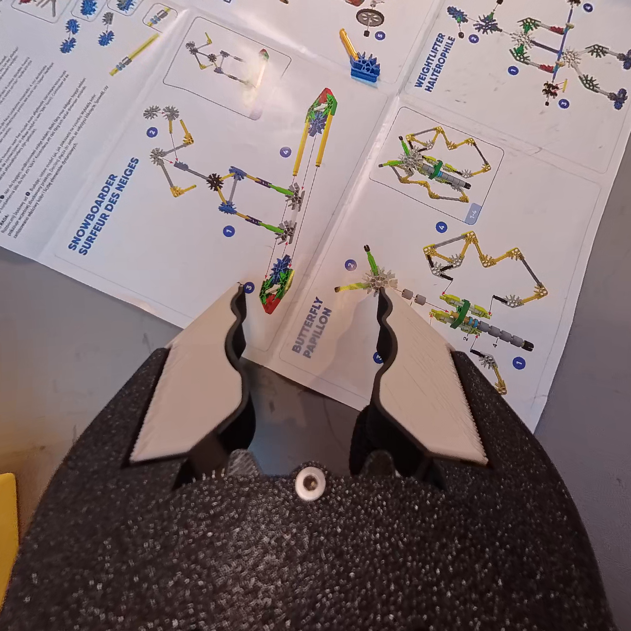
Q: Calculate the distance from pixel [452, 216] to pixel [437, 183].
A: 7.5 centimeters B: 4.1 centimeters C: 1.2 centimeters D: 2.2 centimeters
A: D
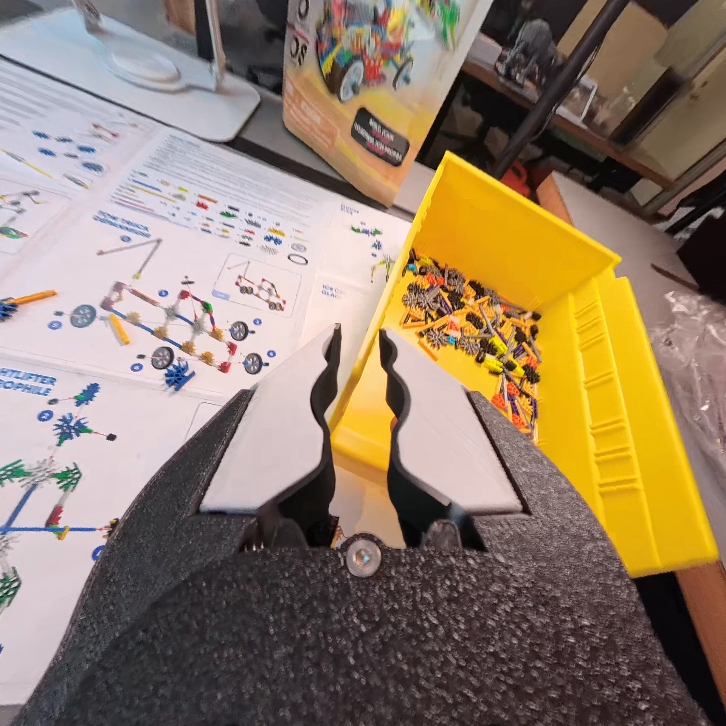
Q: Calculate the distance from pixel [433, 458] to pixel [379, 423].
A: 16.8 centimeters B: 10.2 centimeters
A: A
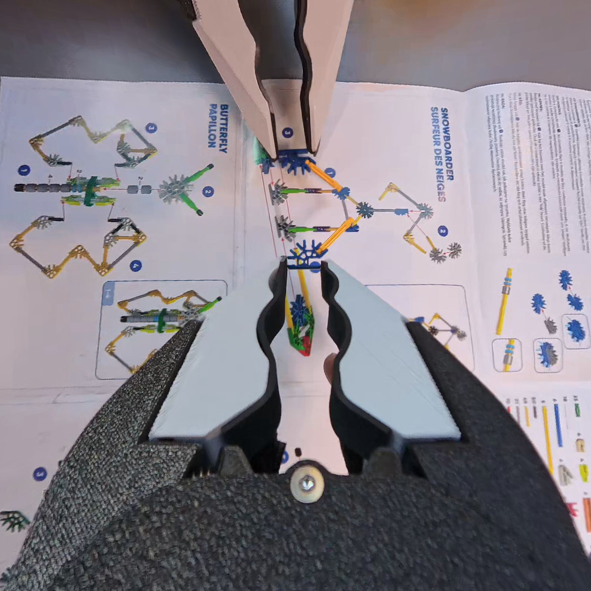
Q: Calculate the distance from pixel [416, 204] to pixel [229, 191].
A: 22.0 centimeters B: 11.4 centimeters
A: B
